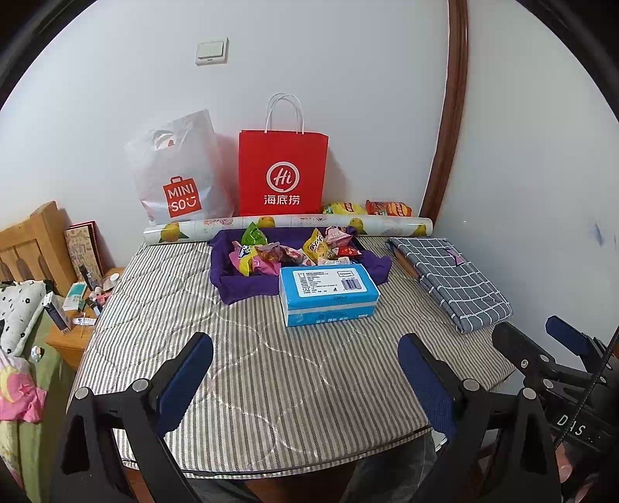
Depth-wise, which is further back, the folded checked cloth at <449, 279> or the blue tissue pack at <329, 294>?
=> the folded checked cloth
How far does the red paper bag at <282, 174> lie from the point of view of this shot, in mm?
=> about 575 mm
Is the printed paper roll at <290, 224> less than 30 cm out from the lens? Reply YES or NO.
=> NO
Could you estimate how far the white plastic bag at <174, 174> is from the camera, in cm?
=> about 47.7 cm
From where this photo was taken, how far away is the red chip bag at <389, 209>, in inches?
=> about 29.9 in
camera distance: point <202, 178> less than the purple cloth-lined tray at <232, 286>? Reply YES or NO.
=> NO
